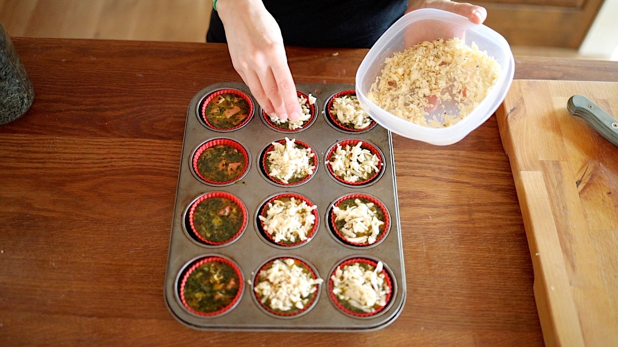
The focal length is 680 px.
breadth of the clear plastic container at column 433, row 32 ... 16.6 centimeters
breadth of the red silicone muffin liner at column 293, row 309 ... 7.0 centimeters
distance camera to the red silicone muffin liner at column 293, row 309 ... 72.0 centimeters
